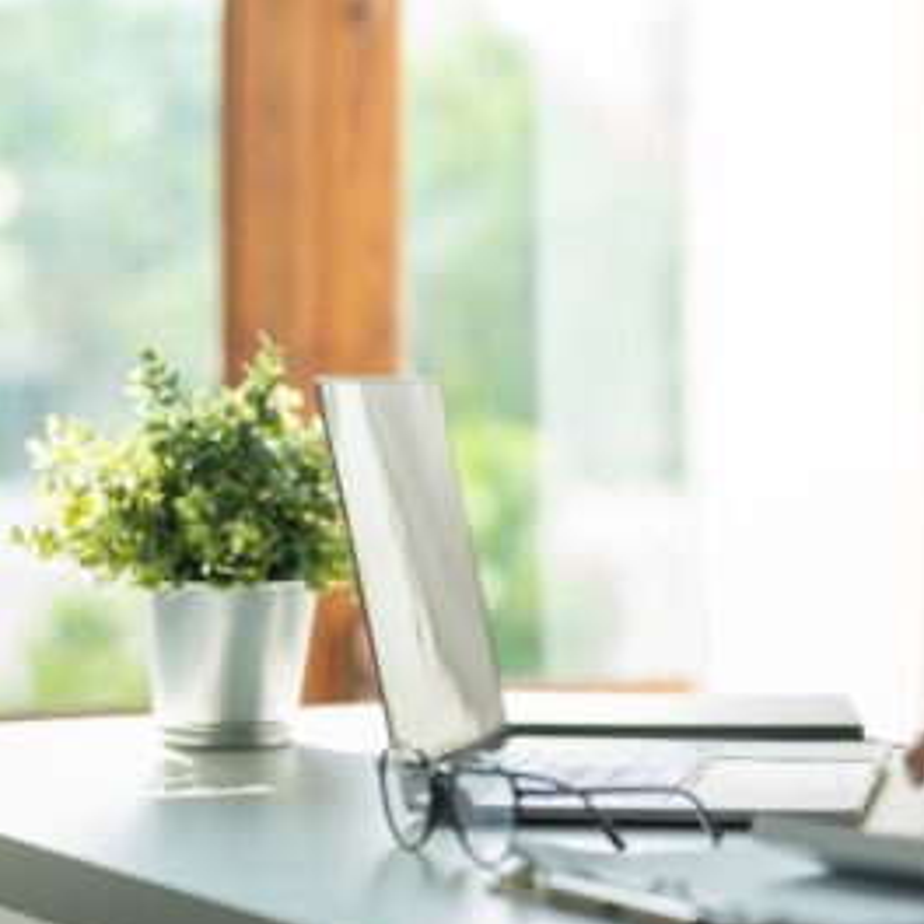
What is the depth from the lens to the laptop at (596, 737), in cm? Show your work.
Edge pixels: (378, 762), (888, 759)
True span parallel to the image plane ~ 30.0 cm
Span in the image = sqrt((888 - 378)**2 + (762 - 759)**2) = 510 px
Focal length ~ 2360 px
Distance from the camera = focal length * true span / span in the image = 2360 * 30.0 / 510 = 138.8 cm
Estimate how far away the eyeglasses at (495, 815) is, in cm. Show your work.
Edge pixels: (377, 780), (722, 837)
True span parallel to the image plane ~ 17.1 cm
Span in the image = sqrt((722 - 377)**2 + (837 - 780)**2) = 350 px
Distance from the camera = focal length * true span / span in the image = 2360 * 17.1 / 350 = 115.3 cm
